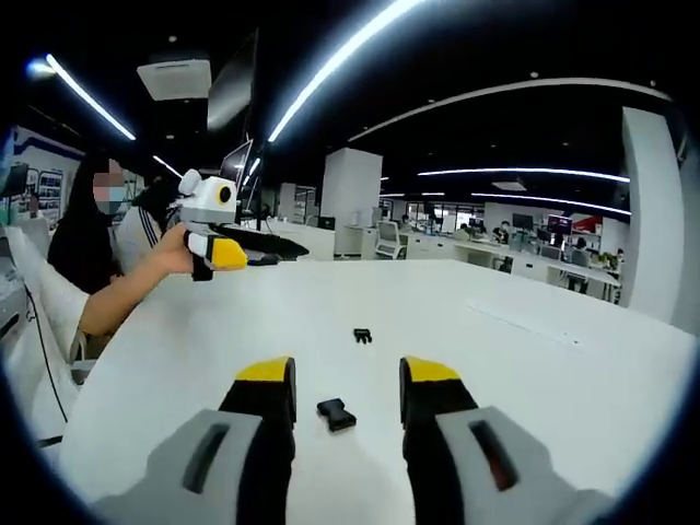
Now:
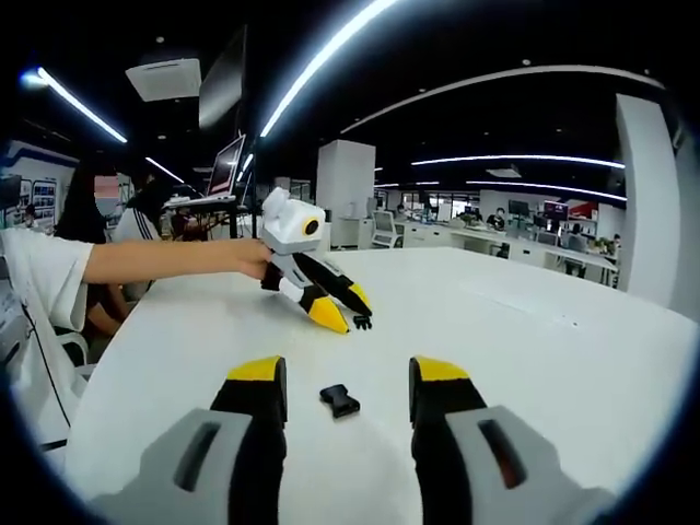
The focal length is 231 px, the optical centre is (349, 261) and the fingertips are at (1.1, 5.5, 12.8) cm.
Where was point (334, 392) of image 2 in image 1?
[331, 405]
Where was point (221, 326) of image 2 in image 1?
[225, 331]
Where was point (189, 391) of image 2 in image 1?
[191, 397]
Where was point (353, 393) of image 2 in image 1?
[349, 408]
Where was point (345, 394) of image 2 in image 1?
[341, 408]
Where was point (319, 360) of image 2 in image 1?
[319, 371]
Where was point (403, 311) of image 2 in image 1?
[403, 324]
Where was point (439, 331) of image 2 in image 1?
[438, 347]
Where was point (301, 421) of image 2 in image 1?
[298, 433]
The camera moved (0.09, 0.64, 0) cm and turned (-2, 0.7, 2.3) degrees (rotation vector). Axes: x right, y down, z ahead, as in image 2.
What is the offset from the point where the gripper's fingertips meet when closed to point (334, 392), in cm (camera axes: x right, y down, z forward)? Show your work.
Match in image 1: (331, 405)
Lens distortion: too large to triangulate
Depth ≈ 15.9 cm
Right of the camera ≈ -1.2 cm
Down from the camera ≈ 10.2 cm
From the fingertips = (right, down, depth) - fingertips = (-1.2, 10.2, 15.9) - (1.1, 5.5, 12.8) = (-2.3, 4.7, 3.1) cm
Would the fingertips close on that exact spot? no
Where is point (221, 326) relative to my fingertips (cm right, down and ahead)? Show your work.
Match in image 1: (225, 331)
Lens distortion: too large to triangulate
Depth ≈ 25.3 cm
Right of the camera ≈ -16.3 cm
Down from the camera ≈ 8.3 cm
From the fingertips = (right, down, depth) - fingertips = (-16.3, 8.3, 25.3) - (1.1, 5.5, 12.8) = (-17.4, 2.8, 12.5) cm
Would the fingertips close on that exact spot? no
